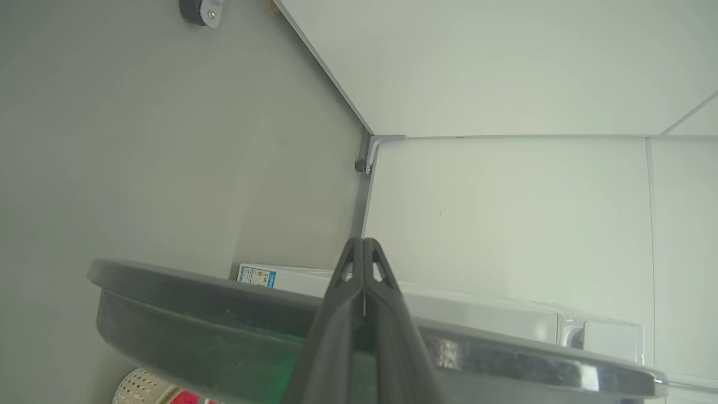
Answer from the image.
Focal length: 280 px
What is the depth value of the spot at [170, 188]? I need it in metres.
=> 0.477 m or so.
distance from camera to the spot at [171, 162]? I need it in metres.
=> Close to 0.476 m.
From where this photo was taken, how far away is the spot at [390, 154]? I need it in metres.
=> The depth is 1.085 m.
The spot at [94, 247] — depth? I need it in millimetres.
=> About 385 mm.
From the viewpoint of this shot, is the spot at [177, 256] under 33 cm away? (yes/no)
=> no
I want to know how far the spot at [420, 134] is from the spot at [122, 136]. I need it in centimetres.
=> approx 86.6 cm
